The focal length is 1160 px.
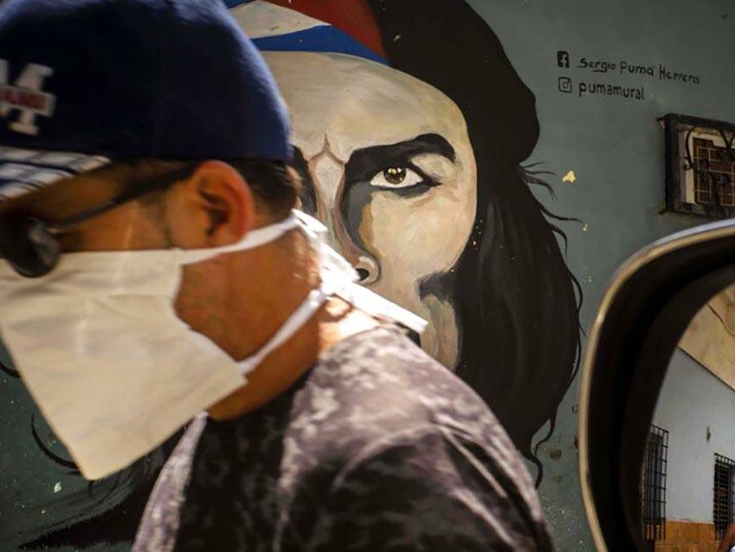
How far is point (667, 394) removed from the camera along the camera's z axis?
1.13 metres

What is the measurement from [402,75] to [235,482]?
4.56 m

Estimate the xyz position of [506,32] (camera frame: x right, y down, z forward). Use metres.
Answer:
(0.70, -1.22, 5.83)

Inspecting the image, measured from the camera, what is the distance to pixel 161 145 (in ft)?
3.72

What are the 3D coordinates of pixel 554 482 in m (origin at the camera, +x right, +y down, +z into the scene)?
(0.90, 0.99, 5.59)

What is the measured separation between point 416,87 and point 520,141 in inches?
24.3

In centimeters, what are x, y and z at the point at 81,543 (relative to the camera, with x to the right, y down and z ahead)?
(-116, 109, 480)

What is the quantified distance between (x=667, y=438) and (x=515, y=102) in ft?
15.8

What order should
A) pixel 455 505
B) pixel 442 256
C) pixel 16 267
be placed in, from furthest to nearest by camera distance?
1. pixel 442 256
2. pixel 16 267
3. pixel 455 505

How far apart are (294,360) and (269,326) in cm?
5

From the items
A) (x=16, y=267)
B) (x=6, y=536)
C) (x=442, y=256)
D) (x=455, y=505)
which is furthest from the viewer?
(x=442, y=256)

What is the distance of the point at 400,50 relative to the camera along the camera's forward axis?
554cm

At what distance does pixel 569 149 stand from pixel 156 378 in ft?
15.9

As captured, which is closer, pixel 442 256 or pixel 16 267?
pixel 16 267

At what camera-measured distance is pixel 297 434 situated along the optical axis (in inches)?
42.4

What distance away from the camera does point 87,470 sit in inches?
52.9

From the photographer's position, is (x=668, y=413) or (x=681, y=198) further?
(x=681, y=198)

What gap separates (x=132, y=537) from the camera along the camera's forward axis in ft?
15.9

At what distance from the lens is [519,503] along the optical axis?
1045 millimetres

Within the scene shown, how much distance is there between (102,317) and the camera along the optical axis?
1.31 metres

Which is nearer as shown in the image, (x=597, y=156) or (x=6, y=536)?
(x=6, y=536)

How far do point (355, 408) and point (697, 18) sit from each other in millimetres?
5834

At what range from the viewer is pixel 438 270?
18.1 ft
